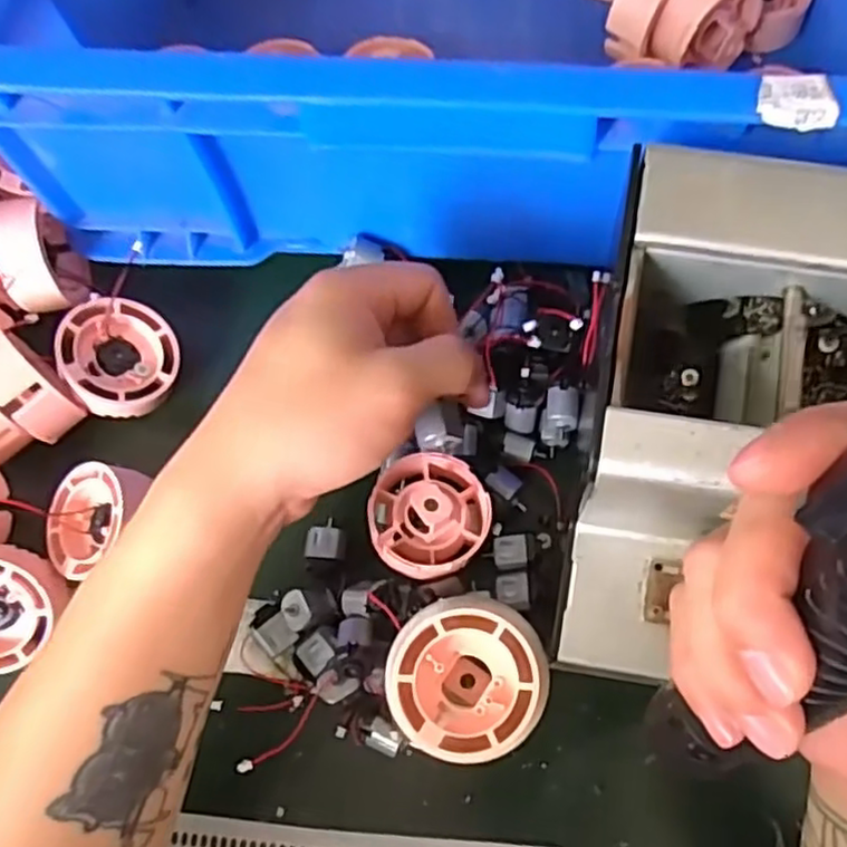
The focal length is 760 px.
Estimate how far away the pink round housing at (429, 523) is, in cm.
34.9
